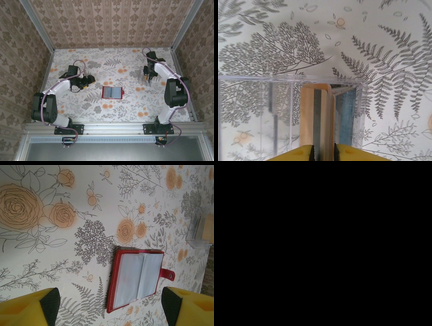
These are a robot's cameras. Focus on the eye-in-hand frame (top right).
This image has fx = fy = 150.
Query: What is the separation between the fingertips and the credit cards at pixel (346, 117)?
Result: 7.7 cm
